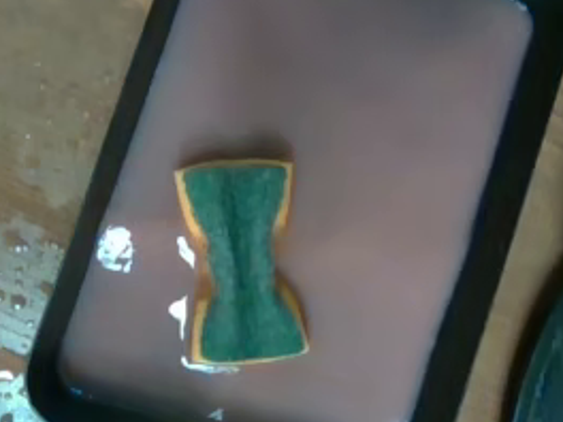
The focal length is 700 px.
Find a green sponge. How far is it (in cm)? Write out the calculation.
Position in the image: (233, 190)
Opposite edges: (233, 160), (248, 362)
Size in pixels = sqrt((248 - 233)**2 + (362 - 160)**2) = 203 px
Actual size ~ 9.1 cm
Distance from the camera = focal length * actual size / size in pixels = 700 * 9.1 / 203 = 31.4 cm
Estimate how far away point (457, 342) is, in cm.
34.5
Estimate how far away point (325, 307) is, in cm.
34.2
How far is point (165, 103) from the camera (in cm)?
33.1
